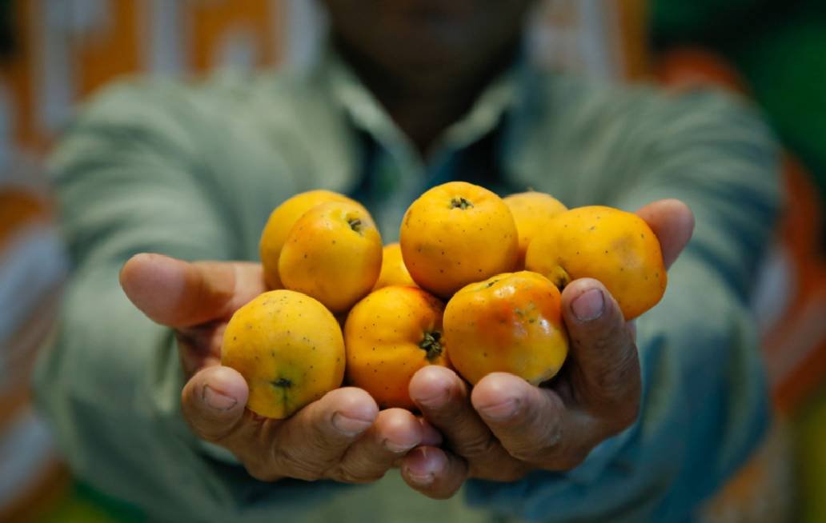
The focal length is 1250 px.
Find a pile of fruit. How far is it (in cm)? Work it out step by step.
Position in the image: (427, 290)
Edges: (225, 333), (657, 247)
Size in pixels = √((657 − 225)² + (333 − 247)²) = 440 px
Real size ≈ 15.9 cm
Depth = focal length × real size / size in pixels = 1250 × 15.9 / 440 = 45.2 cm
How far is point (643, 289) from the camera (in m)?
0.449
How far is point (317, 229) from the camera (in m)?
0.456
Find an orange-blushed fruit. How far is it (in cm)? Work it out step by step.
Position in the image: (603, 255)
Edges: (540, 233), (666, 278)
Size in pixels = √((666 − 540)² + (278 − 233)²) = 134 px
Real size ≈ 4.8 cm
Depth = focal length × real size / size in pixels = 1250 × 4.8 / 134 = 44.8 cm
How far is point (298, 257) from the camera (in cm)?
45.7
